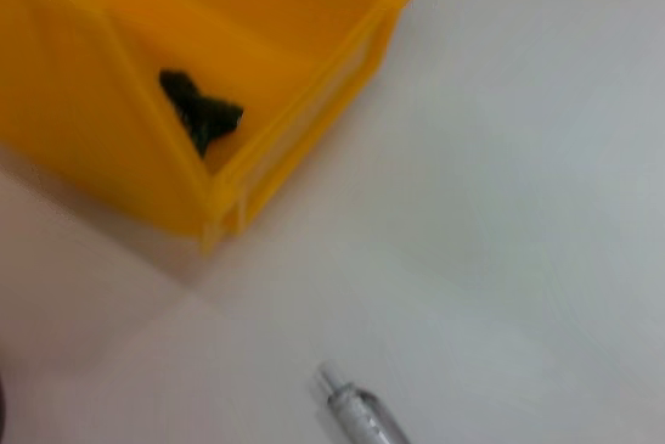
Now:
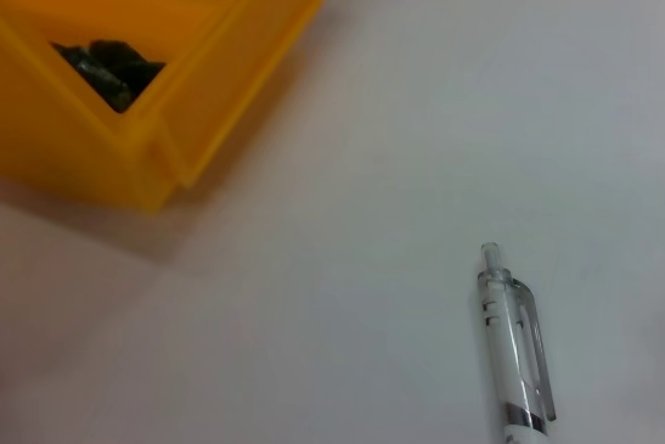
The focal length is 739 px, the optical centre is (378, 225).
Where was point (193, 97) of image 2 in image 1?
[266, 163]
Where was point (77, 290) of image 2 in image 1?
[107, 296]
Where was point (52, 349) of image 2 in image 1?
[80, 350]
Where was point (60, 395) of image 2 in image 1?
[83, 397]
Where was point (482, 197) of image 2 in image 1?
[473, 285]
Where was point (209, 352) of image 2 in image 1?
[223, 381]
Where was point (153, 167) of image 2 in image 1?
[222, 220]
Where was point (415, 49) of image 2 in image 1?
[436, 127]
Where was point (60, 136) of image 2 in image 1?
[146, 177]
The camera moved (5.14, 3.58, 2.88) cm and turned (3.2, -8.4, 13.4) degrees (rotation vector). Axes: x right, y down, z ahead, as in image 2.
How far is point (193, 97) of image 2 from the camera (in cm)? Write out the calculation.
In image 1: (266, 163)
Lens distortion: small
Without the rotation = (266, 163) rotated by (-3.2, 8.4, -13.4) degrees = (368, 219)
Disparity in x = 368 - 193 = 175 px
Pixels from centre = 368 - 378 = -10 px
Depth = (focal length * move right - pixels from centre * move ahead) / disparity = (739 * 5.14 - (-10) * 2.88) / 175 = (3798.46 - (-28.8)) / 175 = 3827.26 / 175 = 21.9 cm
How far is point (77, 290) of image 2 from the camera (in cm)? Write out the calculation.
In image 1: (107, 296)
Lens distortion: small
Without the rotation = (107, 296) rotated by (-3.2, 8.4, -13.4) degrees = (249, 381)
Disparity in x = 249 - 77 = 172 px
Pixels from centre = 249 - 378 = -129 px
Depth = (focal length * move right - pixels from centre * move ahead) / disparity = (739 * 5.14 - (-129) * 2.88) / 172 = (3798.46 - (-371.52)) / 172 = 4169.98 / 172 = 24.2 cm
